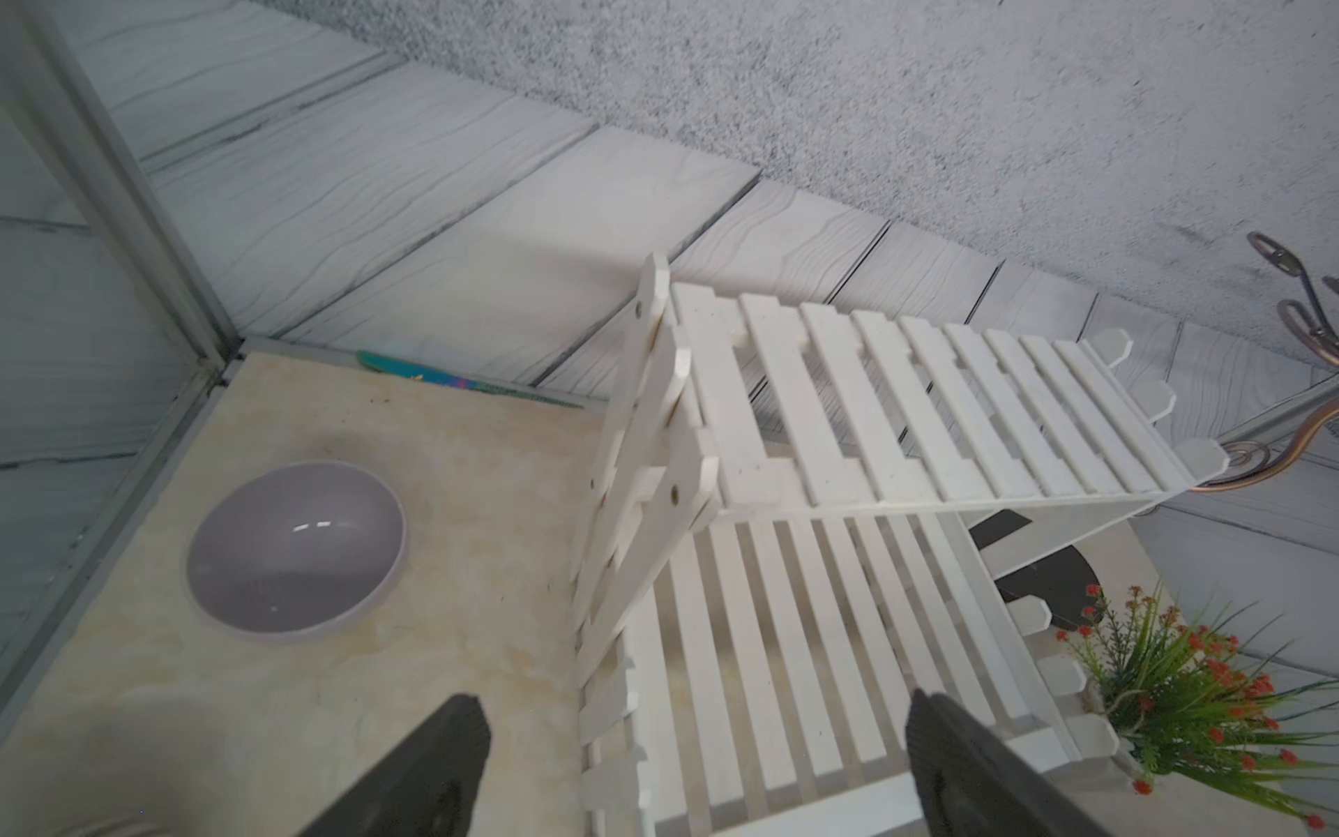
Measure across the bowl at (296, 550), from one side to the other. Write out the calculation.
Actual size ≈ 10.3 cm
Opposite edges: (261, 476), (331, 622)
Size in the image = sqrt((331 - 261)^2 + (622 - 476)^2) = 162 px
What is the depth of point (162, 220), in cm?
34.2
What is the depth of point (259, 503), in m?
0.311
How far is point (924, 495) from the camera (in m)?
0.184
